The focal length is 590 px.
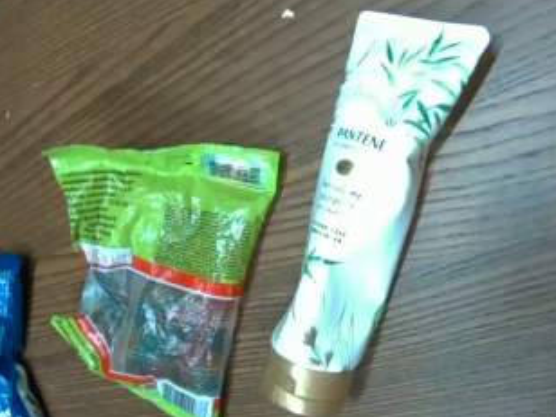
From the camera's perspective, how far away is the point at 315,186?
0.34 meters

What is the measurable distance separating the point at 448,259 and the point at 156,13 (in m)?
0.24

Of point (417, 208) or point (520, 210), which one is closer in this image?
point (520, 210)

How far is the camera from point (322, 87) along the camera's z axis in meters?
0.34

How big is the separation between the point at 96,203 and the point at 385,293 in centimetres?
18.3

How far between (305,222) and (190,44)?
0.14 metres

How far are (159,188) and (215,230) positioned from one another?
44 mm

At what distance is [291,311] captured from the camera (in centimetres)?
30.0

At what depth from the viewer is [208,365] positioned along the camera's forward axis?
35.5 centimetres

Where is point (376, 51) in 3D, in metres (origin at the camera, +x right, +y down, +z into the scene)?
(0.051, -0.081, 0.303)

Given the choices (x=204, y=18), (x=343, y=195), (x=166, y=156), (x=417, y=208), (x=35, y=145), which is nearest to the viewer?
(x=343, y=195)

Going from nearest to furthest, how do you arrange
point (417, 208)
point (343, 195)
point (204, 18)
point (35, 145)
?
1. point (343, 195)
2. point (417, 208)
3. point (204, 18)
4. point (35, 145)

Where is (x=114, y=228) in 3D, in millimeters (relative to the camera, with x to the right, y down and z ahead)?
(-101, 12, 361)

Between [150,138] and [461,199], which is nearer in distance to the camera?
[461,199]

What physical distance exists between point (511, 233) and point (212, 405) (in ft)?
0.67

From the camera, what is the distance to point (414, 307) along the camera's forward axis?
1.049 feet

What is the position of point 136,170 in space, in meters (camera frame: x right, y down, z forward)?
(-0.086, -0.023, 0.353)

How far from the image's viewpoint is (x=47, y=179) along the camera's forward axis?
1.440ft

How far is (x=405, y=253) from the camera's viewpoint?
32.1cm

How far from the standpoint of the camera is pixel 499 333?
301mm

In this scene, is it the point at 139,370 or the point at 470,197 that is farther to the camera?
the point at 139,370

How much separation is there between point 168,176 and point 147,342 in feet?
0.33

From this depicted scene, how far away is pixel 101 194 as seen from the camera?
0.36m
